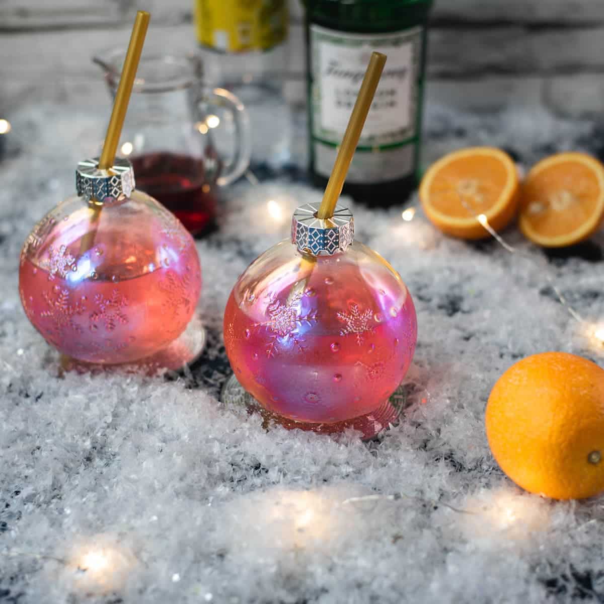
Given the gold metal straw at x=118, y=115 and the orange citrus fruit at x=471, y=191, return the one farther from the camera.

orange citrus fruit

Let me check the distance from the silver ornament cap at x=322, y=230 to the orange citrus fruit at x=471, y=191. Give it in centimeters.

29.7

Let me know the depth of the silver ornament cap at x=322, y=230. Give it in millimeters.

691

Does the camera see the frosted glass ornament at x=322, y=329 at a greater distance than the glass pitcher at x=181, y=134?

Nope.

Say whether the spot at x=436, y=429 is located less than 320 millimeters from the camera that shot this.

Nope.

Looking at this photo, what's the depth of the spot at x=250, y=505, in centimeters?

69.0

